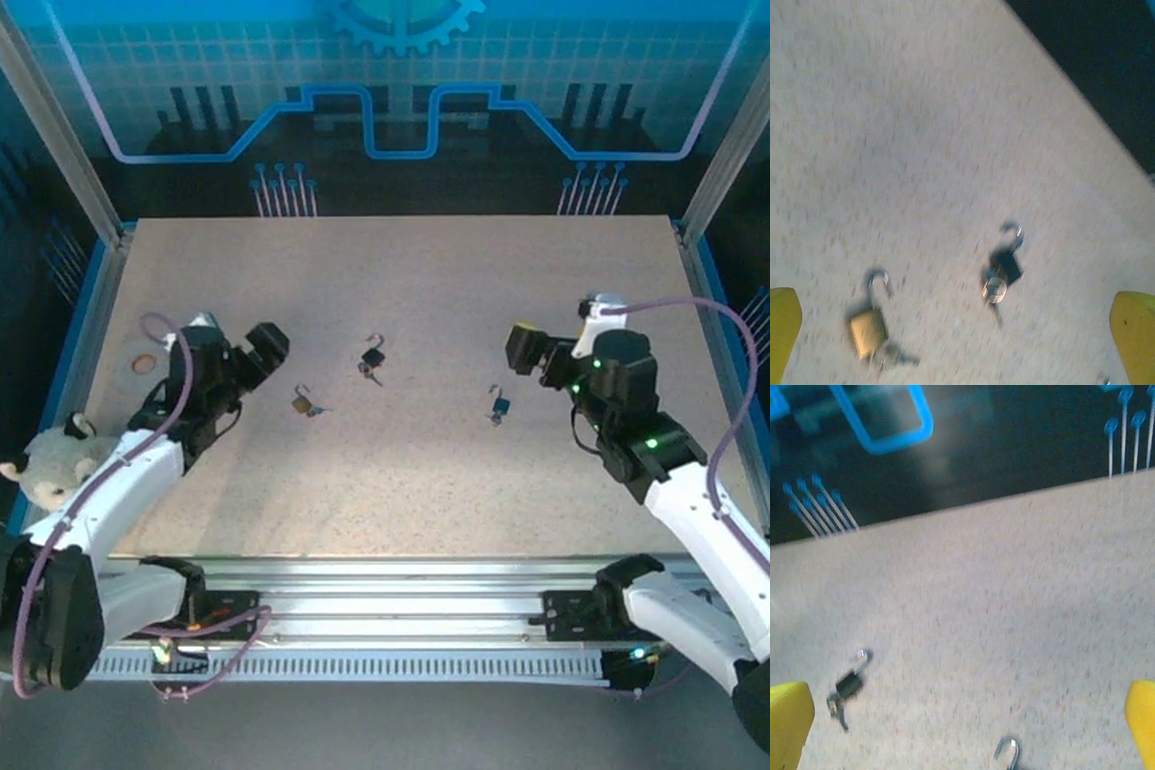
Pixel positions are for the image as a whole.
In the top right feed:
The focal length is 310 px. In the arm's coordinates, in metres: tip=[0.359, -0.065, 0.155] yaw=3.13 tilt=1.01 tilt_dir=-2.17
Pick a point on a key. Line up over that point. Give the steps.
Key: pixel (893, 357)
Spot straight below the gripper: (805, 297)
Error right in the image ≈ 0.067 m
Error up in the image ≈ -0.042 m
Image right, in the arm's axes = (cos(yaw), sin(yaw)) = (cos(3.13), sin(3.13)) = (-1.000, 0.012)
Image up, in the arm's axes = (-sin(yaw), cos(yaw)) = (-0.012, -1.000)
Move = error right * image right + error up * image up = 0.067 * (-1.000, 0.012) + (-0.042) * (-0.012, -1.000) = (-0.066, 0.043) m
New position = tip + move = (0.359, -0.065) + (-0.066, 0.043) = (0.293, -0.022) m
Distance to move = sqrt((-0.066)^2 + 0.043^2) = 0.079 m
Already lined up (within 0.02 m)? 0.079 >= 0.02, so no
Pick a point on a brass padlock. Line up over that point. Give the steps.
Brass padlock: pixel (867, 330)
Spot straight below the gripper: (805, 297)
Error right in the image ≈ 0.041 m
Error up in the image ≈ -0.022 m
Image right, in the arm's axes = (cos(yaw), sin(yaw)) = (cos(3.13), sin(3.13)) = (-1.000, 0.012)
Image up, in the arm's axes = (-sin(yaw), cos(yaw)) = (-0.012, -1.000)
Move = error right * image right + error up * image up = 0.041 * (-1.000, 0.012) + (-0.022) * (-0.012, -1.000) = (-0.041, 0.022) m
New position = tip + move = (0.359, -0.065) + (-0.041, 0.022) = (0.318, -0.043) m
Distance to move = sqrt((-0.041)^2 + 0.022^2) = 0.047 m
Already lined up (within 0.02 m)? 0.047 >= 0.02, so no
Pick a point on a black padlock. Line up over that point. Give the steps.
Black padlock: pixel (1004, 265)
Spot straight below the gripper: (805, 297)
Error right in the image ≈ 0.179 m
Error up in the image ≈ 0.030 m
Image right, in the arm's axes = (cos(yaw), sin(yaw)) = (cos(3.13), sin(3.13)) = (-1.000, 0.012)
Image up, in the arm's axes = (-sin(yaw), cos(yaw)) = (-0.012, -1.000)
Move = error right * image right + error up * image up = 0.179 * (-1.000, 0.012) + 0.030 * (-0.012, -1.000) = (-0.179, -0.028) m
New position = tip + move = (0.359, -0.065) + (-0.179, -0.028) = (0.180, -0.093) m
Distance to move = sqrt((-0.179)^2 + (-0.028)^2) = 0.181 m
Already lined up (within 0.02 m)? 0.181 >= 0.02, so no
